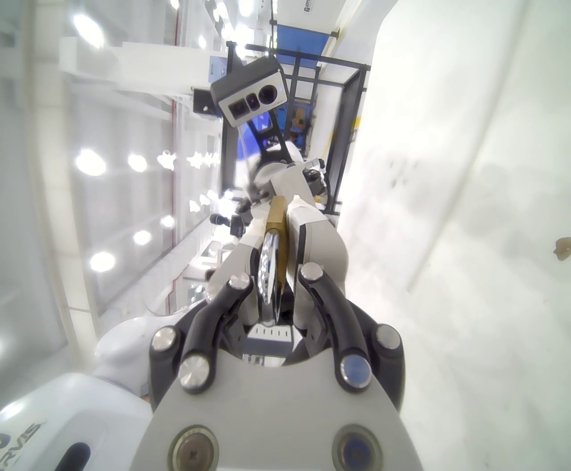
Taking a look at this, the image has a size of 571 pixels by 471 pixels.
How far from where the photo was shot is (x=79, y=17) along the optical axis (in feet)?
6.995

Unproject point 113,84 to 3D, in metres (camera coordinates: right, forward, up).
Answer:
(-2.366, 2.808, 1.958)

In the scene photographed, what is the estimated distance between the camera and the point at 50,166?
2169 mm

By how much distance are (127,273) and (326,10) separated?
537.5 cm

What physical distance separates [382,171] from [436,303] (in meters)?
0.218

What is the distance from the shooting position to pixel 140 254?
161.94 inches

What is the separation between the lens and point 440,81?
0.235 metres

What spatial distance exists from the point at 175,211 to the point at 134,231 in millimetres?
1195

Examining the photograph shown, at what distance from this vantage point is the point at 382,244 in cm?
32.4

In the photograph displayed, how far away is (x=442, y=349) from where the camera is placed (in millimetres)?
193

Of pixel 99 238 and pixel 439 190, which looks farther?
pixel 99 238

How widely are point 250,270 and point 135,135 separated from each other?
14.843 ft

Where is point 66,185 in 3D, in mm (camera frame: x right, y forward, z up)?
(-2466, 2284, 445)

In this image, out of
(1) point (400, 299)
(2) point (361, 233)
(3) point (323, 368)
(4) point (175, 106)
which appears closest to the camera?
(3) point (323, 368)

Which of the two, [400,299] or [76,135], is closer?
[400,299]

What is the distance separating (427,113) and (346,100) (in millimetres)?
1199

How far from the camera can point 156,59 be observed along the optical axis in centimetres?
282.7

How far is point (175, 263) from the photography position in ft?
16.107

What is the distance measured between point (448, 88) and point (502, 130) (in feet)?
0.315

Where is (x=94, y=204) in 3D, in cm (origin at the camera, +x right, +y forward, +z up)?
(-273.5, 298.4, 29.0)

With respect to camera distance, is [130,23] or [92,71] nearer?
[92,71]

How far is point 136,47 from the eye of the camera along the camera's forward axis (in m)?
2.707

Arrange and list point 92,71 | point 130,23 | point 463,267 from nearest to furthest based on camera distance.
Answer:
1. point 463,267
2. point 92,71
3. point 130,23
